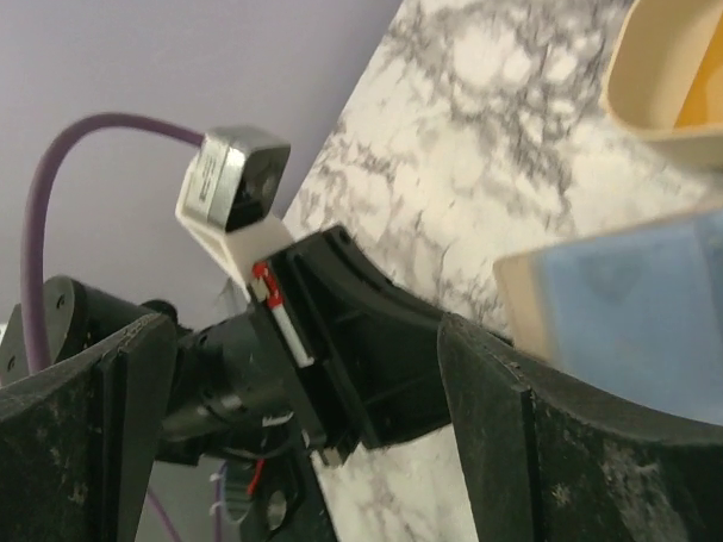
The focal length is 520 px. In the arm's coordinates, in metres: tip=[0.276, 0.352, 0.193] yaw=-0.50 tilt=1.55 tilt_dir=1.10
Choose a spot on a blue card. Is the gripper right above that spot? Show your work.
Blue card: pixel (672, 303)
Where the gripper would land: (636, 443)
Error right in the picture ≈ 0.053 m
Error up in the picture ≈ 0.028 m
Picture right, in the arm's axes = (cos(yaw), sin(yaw)) = (cos(-0.50), sin(-0.50)) = (0.878, -0.479)
Picture up, in the arm's axes = (-sin(yaw), cos(yaw)) = (0.479, 0.878)
Move = error right · picture right + error up · picture up = 0.053 · (0.878, -0.479) + 0.028 · (0.479, 0.878) = (0.060, -0.001) m
New position = tip + move = (0.276, 0.352) + (0.060, -0.001) = (0.336, 0.351) m
Distance to move = √(0.060² + (-0.001)²) = 0.060 m
Lined up (within 0.02 m)? 0.060 ≥ 0.02, so no
